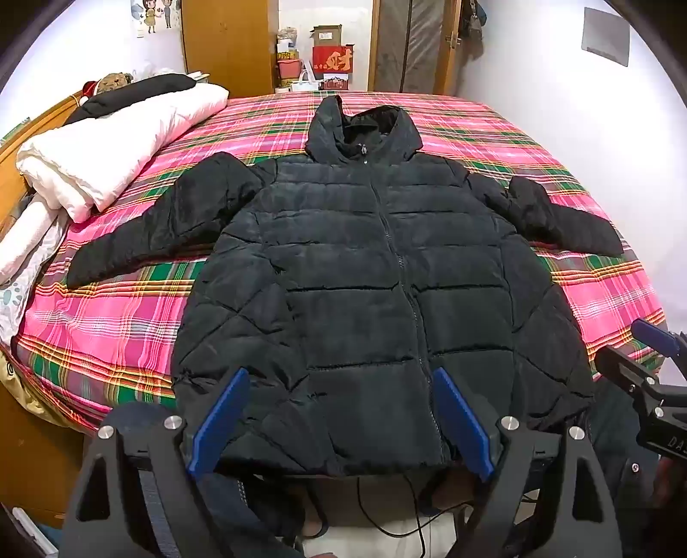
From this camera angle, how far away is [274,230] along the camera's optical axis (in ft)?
1.052

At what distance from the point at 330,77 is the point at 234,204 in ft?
8.260

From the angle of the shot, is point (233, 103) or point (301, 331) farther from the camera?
point (233, 103)

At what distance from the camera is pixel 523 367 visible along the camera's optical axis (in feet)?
0.711

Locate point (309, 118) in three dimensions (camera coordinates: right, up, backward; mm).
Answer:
(-99, 581, -723)

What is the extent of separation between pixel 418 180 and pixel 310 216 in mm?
215

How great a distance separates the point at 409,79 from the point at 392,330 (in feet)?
10.672

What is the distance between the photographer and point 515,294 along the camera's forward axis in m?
0.266

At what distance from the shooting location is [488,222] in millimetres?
350

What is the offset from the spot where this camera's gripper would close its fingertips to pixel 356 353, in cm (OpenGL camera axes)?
(1.5, -1.8, -10.3)

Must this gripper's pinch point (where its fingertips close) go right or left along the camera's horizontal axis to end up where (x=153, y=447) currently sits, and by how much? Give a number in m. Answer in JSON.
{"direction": "left", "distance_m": 0.057}

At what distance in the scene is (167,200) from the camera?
1.130 ft

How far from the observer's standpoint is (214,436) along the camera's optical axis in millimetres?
73

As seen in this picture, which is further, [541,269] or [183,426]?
[541,269]

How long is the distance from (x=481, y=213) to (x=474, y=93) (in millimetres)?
2448

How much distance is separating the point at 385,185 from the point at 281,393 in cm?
35.7

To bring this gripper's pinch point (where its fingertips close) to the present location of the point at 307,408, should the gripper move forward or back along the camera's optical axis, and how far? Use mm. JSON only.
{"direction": "forward", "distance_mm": 75}

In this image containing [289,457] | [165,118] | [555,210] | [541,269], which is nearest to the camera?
[289,457]

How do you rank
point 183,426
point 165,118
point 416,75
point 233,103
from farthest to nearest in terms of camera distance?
point 416,75
point 233,103
point 165,118
point 183,426

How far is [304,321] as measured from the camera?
0.249 meters

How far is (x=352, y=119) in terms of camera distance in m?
0.566

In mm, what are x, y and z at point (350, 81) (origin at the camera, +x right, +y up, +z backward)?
(109, 2160, -2027)

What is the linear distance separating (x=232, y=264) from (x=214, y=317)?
0.232ft

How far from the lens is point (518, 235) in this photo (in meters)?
0.337

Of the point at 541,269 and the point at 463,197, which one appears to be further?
the point at 463,197

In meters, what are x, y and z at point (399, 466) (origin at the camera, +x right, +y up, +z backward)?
(0.049, -0.140, -0.178)

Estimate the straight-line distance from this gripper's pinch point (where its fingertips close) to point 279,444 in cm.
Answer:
10.5
